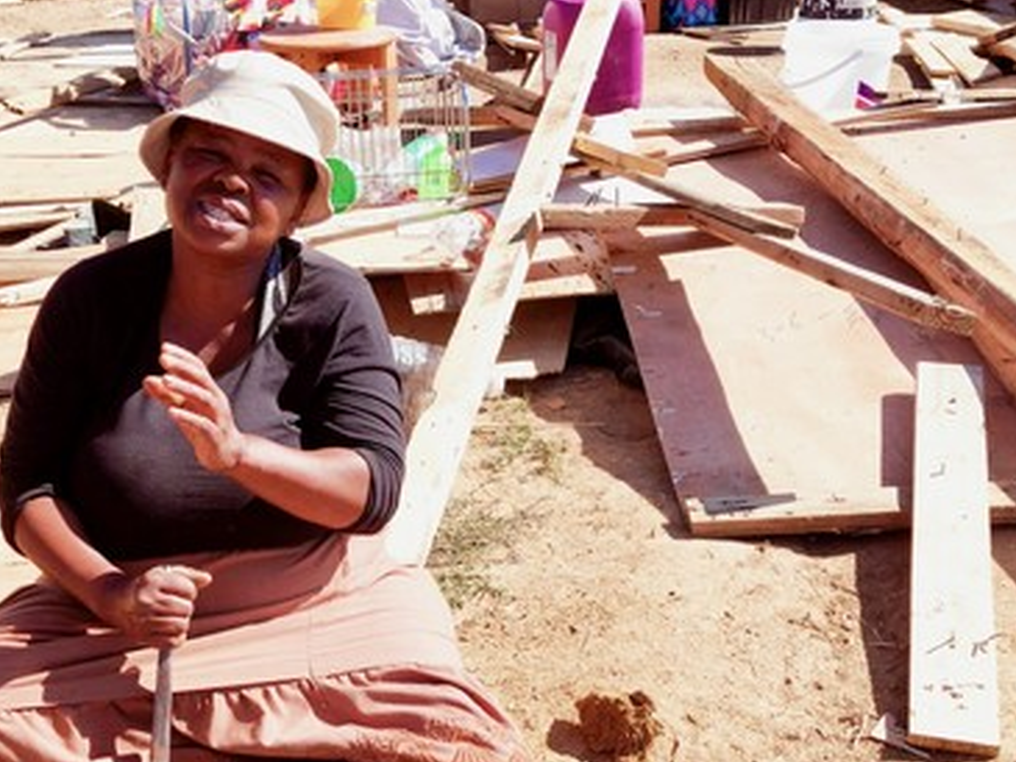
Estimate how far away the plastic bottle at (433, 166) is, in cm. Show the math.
Edge pixels: (430, 132), (430, 201)
Actual size ≈ 26.1 cm
Size in the image = 201 − 132 = 69 px
Focal length ≈ 1660 px
Depth = focal length × actual size ÷ size in the image = 1660 × 26.1 ÷ 69 = 627.9 cm
